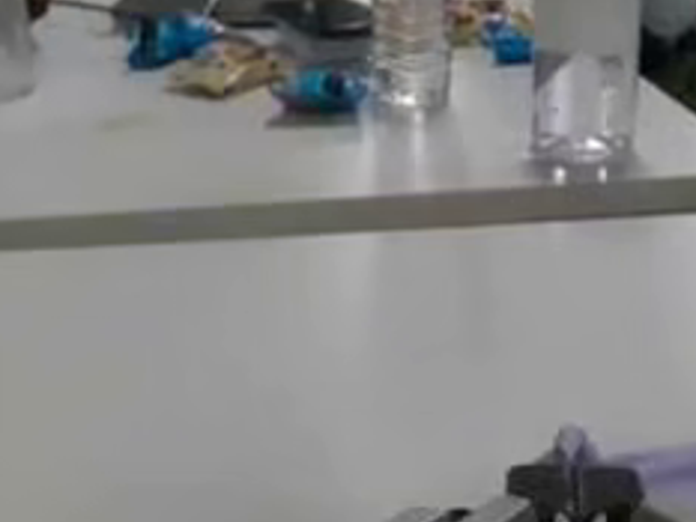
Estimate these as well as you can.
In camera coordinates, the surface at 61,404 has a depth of 39 cm.
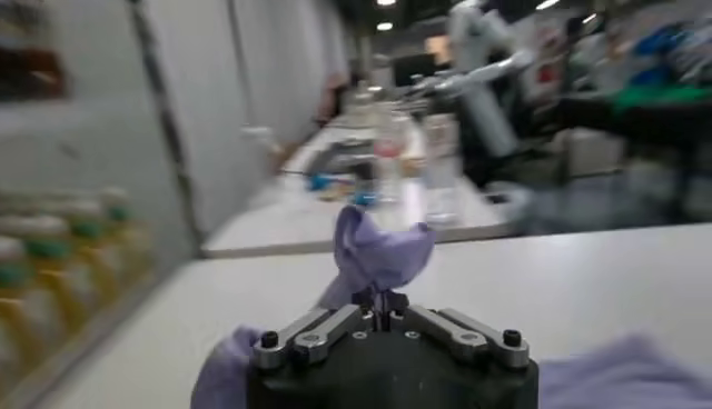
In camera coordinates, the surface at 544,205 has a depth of 279 cm.
